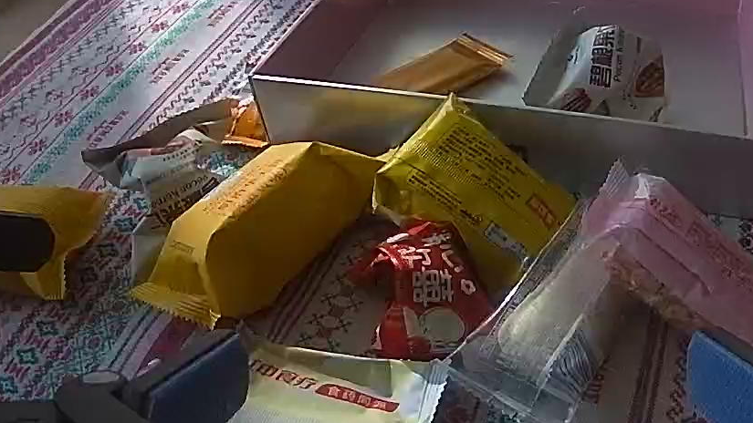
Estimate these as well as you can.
[request] Imagine sliding the yellow waffle packet located at (255, 223) to where the pink wafer pack located at (693, 264) is: how far left/right, up/down and forward/back does it go, by the camera's axes? (in cm)
[reply] Right 15.9 cm, then down 1.1 cm, then back 3.6 cm
[request] The pale packet located at (328, 410) is the goal; which way does the tan bar located at (446, 66) move relative to the camera: farther or closer?
[reply] Closer
[request] Does the pale packet located at (328, 410) appear to the left or to the right of the tan bar located at (446, 66) in the frame?
[reply] Left
[request] Would the robot find the yellow waffle packet located at (255, 223) too wide for its fingers, which open to 3 cm?
[reply] Yep
[request] how far and which way, in camera directions (left/right, up/down, forward/back), is the white packet located at (601, 73) from the pink wafer pack located at (693, 264)? (in cm)
[reply] Left 1.5 cm, then up 7.7 cm, then forward 8.2 cm
